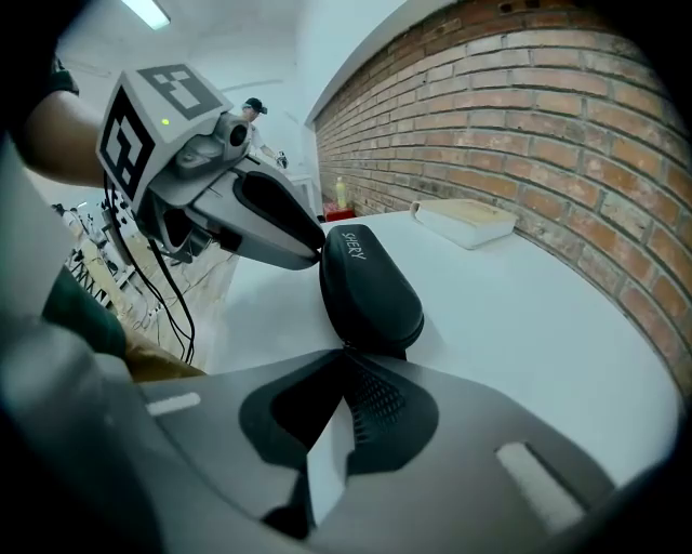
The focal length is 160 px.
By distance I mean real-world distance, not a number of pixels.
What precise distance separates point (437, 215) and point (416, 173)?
419 millimetres

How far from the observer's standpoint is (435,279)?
187 millimetres

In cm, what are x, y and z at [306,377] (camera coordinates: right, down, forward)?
(-1.9, 5.1, 7.0)

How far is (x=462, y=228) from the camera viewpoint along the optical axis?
0.239 metres

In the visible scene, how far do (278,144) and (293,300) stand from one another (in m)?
2.556

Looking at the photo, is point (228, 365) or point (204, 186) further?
point (228, 365)

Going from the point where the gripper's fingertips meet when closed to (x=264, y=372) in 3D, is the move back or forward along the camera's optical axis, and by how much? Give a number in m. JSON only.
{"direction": "back", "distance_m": 0.039}

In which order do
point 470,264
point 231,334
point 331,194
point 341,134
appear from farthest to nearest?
point 331,194 > point 341,134 > point 470,264 > point 231,334

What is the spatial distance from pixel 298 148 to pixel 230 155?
2.482 meters

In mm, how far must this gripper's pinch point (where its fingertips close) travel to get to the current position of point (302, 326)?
51

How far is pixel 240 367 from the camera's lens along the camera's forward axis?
0.363 feet

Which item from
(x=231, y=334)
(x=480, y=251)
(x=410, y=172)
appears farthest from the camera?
(x=410, y=172)

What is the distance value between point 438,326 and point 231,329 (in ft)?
0.660

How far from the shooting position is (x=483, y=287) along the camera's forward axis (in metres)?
0.168

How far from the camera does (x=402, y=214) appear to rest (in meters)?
0.384

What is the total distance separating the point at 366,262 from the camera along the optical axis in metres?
0.129

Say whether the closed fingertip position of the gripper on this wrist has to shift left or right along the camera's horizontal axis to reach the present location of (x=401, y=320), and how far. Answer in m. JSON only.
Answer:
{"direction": "right", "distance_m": 0.047}

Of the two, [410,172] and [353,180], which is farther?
[353,180]

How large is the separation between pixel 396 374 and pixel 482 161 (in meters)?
0.554

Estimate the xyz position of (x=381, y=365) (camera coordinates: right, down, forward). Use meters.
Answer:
(0.020, 0.052, 0.083)

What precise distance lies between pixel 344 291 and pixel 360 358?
0.047 meters

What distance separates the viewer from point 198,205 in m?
0.078

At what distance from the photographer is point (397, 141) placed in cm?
60.0

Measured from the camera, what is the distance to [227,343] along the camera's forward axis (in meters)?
0.128

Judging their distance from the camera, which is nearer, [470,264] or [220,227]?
[220,227]

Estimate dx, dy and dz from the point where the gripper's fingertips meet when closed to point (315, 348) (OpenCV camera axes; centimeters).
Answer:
(-1.7, 1.1, 1.9)

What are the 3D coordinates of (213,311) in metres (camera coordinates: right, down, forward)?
(-1.103, 0.335, 1.138)
